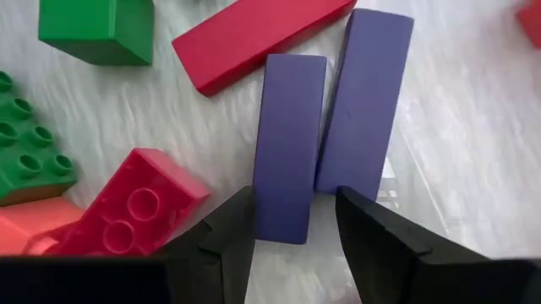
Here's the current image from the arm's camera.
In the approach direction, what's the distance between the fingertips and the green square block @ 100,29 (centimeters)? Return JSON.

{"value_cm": 1}

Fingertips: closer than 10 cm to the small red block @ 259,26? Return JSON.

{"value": true}

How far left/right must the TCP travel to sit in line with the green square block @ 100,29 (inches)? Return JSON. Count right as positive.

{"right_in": -3}

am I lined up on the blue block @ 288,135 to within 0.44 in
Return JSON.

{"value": false}

